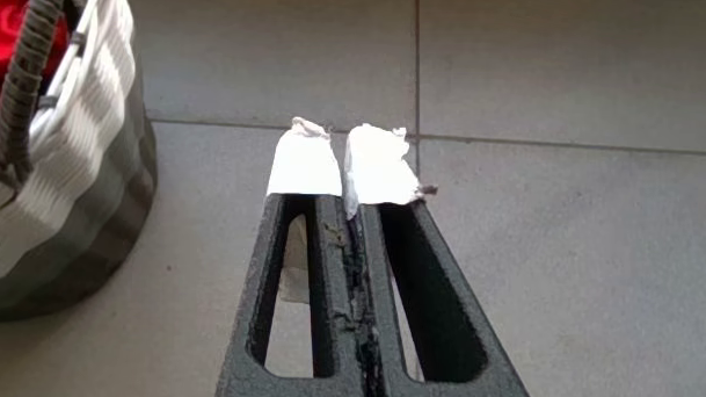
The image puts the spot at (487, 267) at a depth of 65.3 cm.
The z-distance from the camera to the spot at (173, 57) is 70.4 cm.
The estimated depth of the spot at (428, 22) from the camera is 71.3 cm.
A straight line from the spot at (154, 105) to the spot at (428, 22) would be 27.1 cm long.
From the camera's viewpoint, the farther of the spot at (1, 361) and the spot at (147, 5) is the spot at (147, 5).
